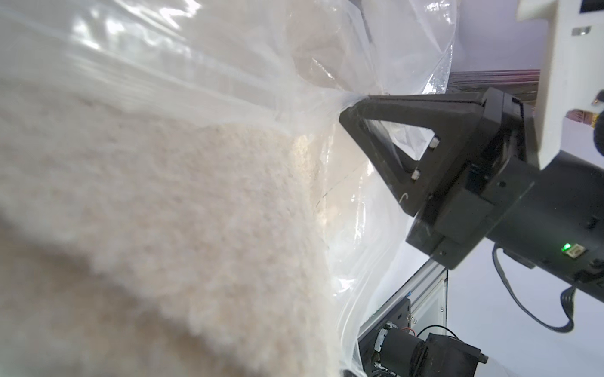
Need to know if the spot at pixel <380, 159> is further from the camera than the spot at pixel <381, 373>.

No

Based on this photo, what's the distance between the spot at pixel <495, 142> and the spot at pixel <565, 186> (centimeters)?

That's roughly 3.8 centimeters.

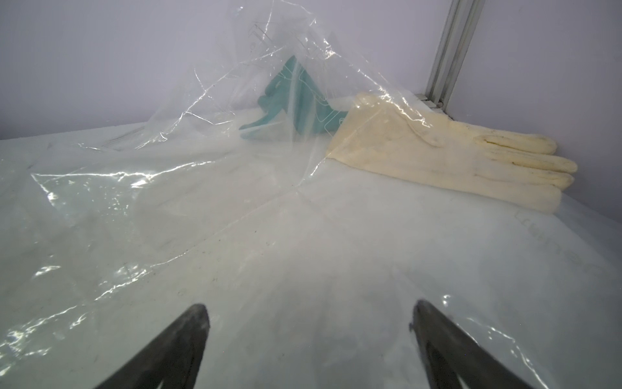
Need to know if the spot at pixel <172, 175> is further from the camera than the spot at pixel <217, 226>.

Yes

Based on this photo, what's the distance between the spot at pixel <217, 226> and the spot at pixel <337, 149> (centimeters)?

That's roughly 16.3 centimeters.

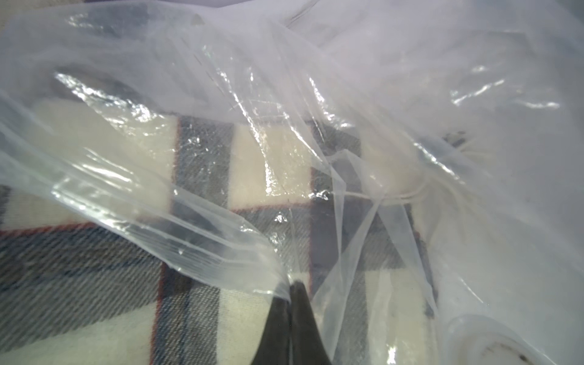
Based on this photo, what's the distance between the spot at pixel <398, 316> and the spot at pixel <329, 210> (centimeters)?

That's roughly 6.8 centimeters.

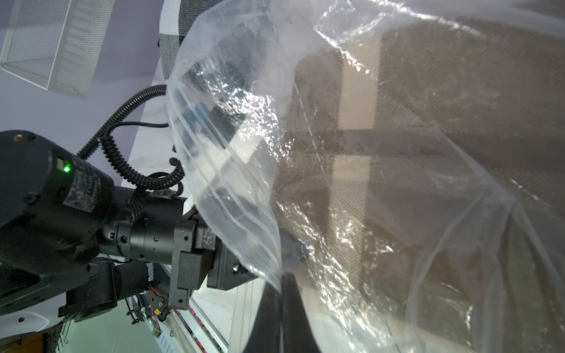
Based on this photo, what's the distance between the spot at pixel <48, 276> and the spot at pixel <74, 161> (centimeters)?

That's roughly 9.3 centimeters.

